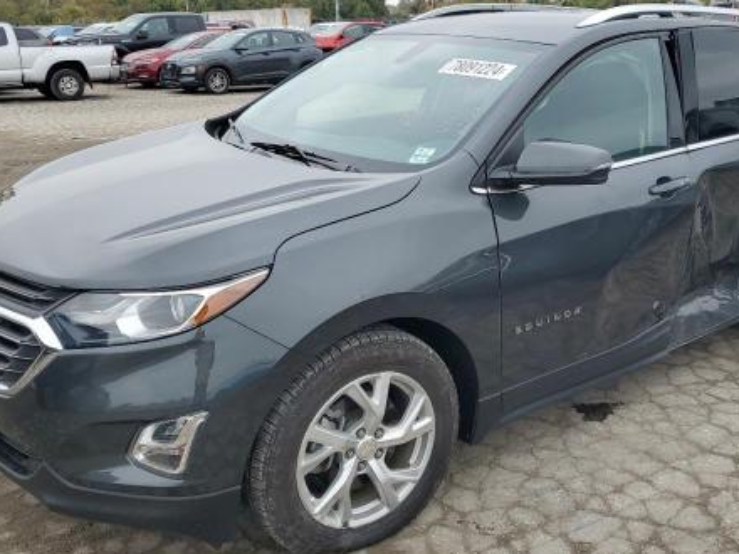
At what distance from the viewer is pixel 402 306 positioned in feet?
8.66

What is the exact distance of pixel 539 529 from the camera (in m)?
2.92

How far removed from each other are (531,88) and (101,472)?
191 centimetres

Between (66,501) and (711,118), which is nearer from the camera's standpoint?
(66,501)

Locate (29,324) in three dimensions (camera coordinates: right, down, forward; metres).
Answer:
(-0.93, 0.13, 2.44)

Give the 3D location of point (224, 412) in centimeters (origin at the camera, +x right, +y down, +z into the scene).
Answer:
(-39, 37, 238)

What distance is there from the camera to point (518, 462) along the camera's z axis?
3.38 m

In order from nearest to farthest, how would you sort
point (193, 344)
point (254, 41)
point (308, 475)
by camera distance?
point (193, 344)
point (308, 475)
point (254, 41)

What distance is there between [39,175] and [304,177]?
117 cm

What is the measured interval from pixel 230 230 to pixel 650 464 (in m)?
1.92

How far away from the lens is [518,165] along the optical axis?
9.48 ft

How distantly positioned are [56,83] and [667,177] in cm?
1674

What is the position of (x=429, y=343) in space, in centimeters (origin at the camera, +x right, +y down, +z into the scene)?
(20, 22, 289)

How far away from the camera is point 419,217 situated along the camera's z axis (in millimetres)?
2741

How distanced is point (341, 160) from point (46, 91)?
16617mm

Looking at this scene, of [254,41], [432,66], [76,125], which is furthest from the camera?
[254,41]

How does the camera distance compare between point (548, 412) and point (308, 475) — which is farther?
point (548, 412)

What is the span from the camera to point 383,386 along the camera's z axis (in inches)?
106

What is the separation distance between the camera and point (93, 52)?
18167mm

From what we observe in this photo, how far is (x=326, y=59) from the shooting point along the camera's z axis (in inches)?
164

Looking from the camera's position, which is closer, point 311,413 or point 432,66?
point 311,413

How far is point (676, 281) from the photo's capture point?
3551 mm

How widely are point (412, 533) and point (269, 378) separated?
882mm
